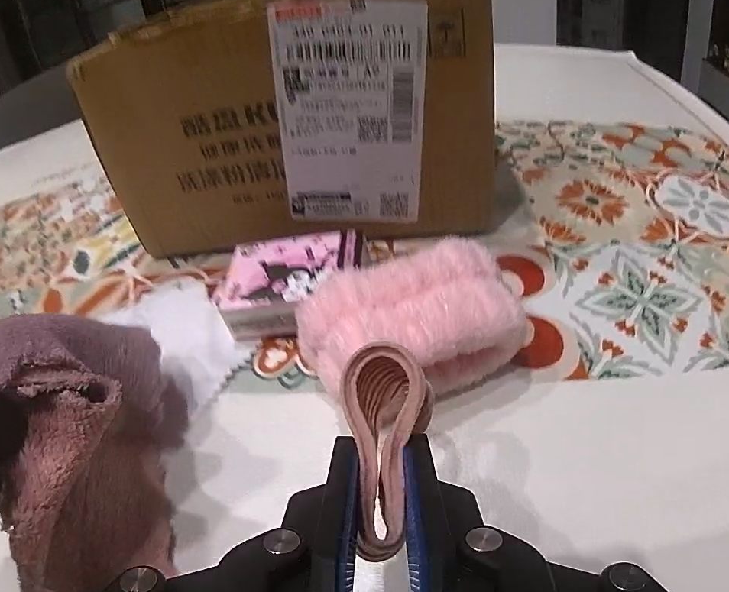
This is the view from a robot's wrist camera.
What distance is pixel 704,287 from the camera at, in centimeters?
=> about 22.0 centimeters
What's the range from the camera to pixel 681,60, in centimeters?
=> about 204.0 centimeters
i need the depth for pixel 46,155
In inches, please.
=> about 23.7 inches
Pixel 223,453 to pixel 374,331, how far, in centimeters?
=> about 8.8 centimeters
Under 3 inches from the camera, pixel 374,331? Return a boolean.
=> false
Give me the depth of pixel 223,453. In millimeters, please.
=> about 191 millimeters
